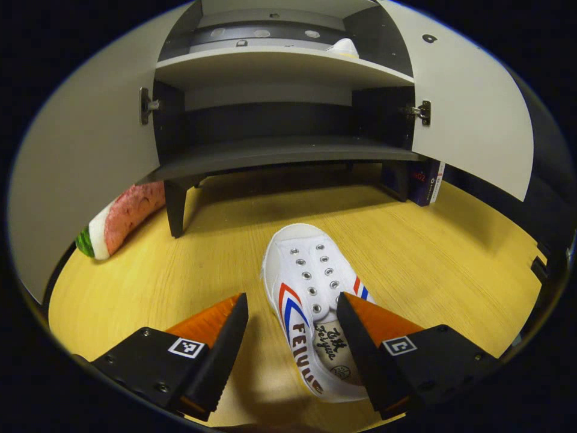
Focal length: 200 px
Q: Can you tell how far the point at column 424, row 110 is from the camera? I need it in cm. Just the number.
A: 24.0
Q: Work out how far the point at column 268, row 107 is from the camera's viewpoint. I need it in cm. Just the number.
A: 41.3
Q: Under 80 cm from the camera, the point at column 306, row 95? Write 1 for yes and 0 for no.
A: 1
Q: From the camera's point of view, is the point at column 283, row 114 or the point at column 253, row 77 farther away?
A: point at column 283, row 114
Q: is the camera less than 20 cm away from the point at column 241, row 83
Write 1 for yes and 0 for no.
A: 0
Q: 20 cm — is the point at column 400, row 340 closer than that to the camera? Write 1 for yes and 0 for no.
A: 1
